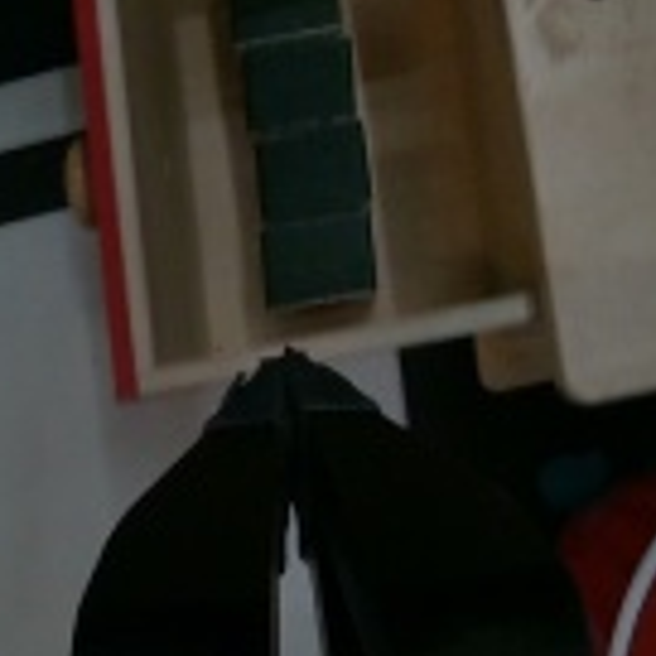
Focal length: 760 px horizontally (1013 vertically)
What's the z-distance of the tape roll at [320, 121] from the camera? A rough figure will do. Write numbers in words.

Not in frame.

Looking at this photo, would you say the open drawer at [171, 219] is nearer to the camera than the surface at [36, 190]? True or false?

True.

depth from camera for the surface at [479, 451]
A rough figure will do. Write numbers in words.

Twelve inches.

